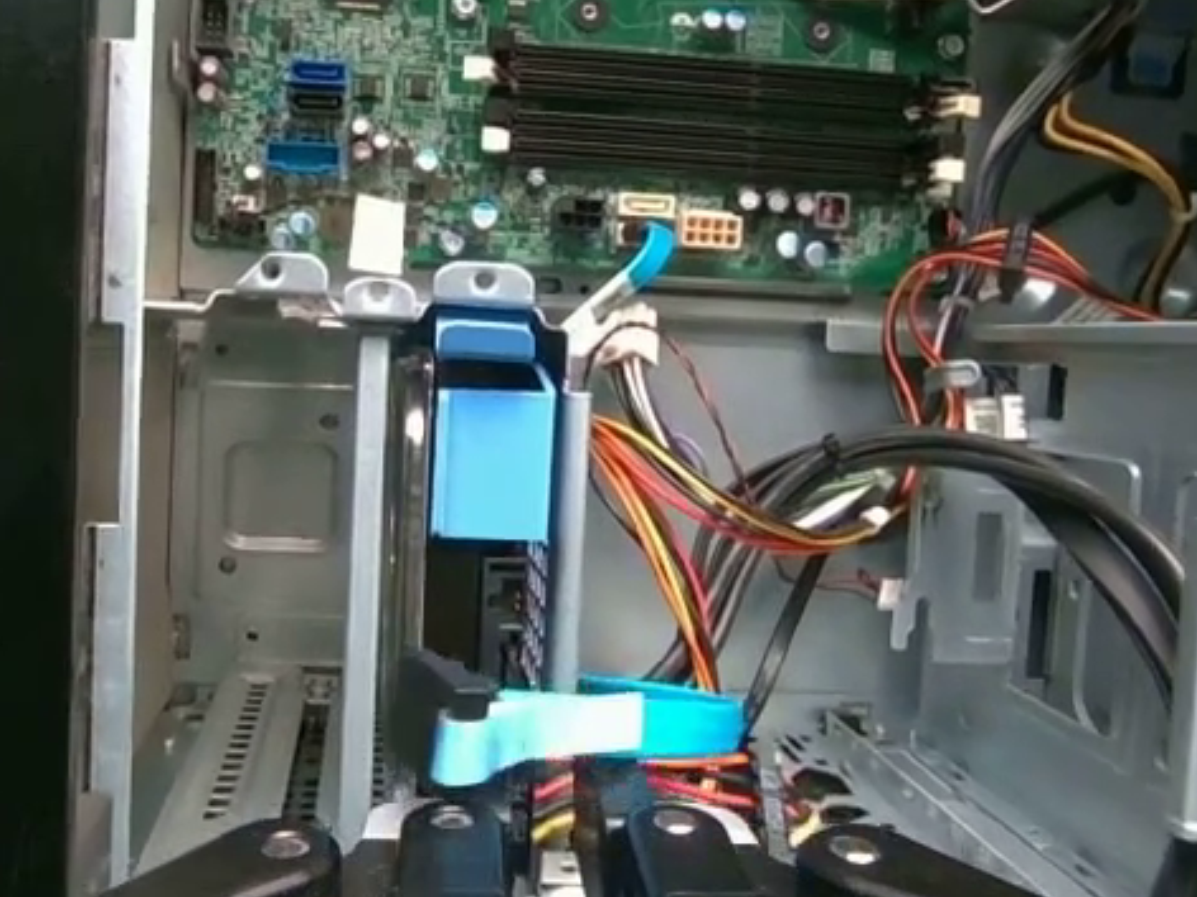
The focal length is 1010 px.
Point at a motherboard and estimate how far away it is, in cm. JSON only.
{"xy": [505, 3], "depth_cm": 31.2}
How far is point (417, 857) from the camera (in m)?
0.104
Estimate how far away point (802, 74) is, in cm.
31.6
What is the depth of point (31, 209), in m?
0.151
